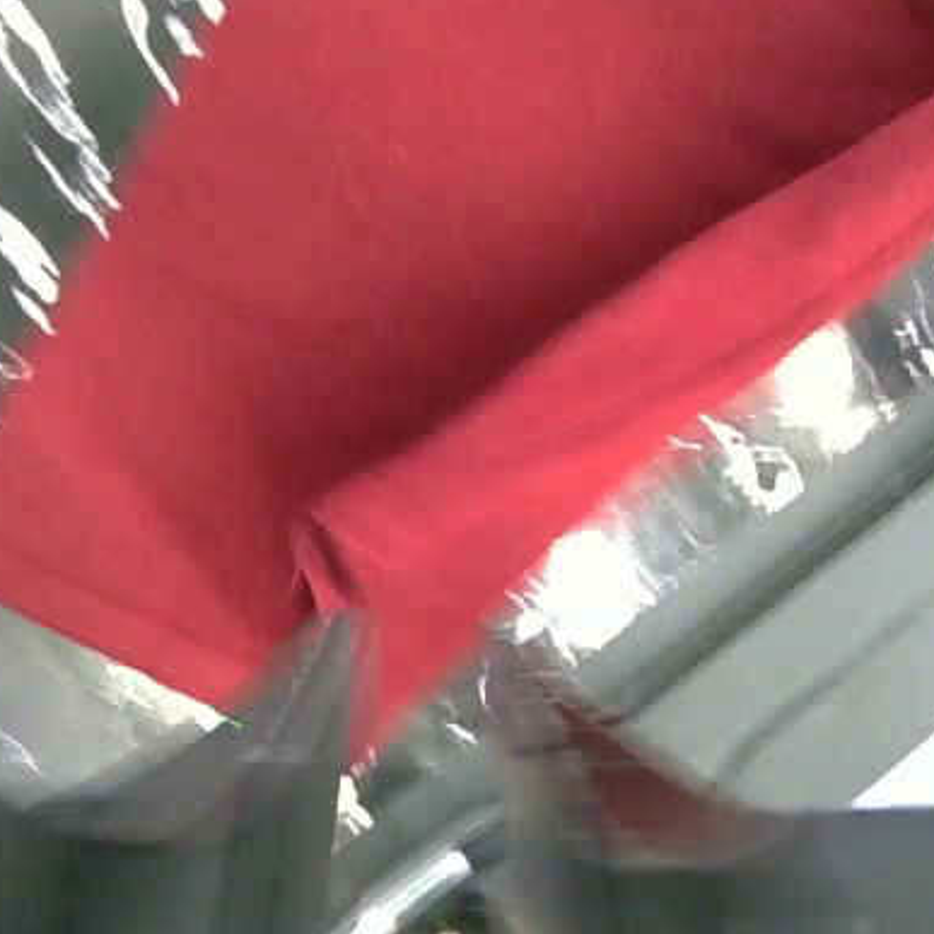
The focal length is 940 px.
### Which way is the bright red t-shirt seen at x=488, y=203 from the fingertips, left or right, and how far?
2.6 centimetres right

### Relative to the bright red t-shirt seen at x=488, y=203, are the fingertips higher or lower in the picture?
lower

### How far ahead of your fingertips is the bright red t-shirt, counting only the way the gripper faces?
30.3 centimetres

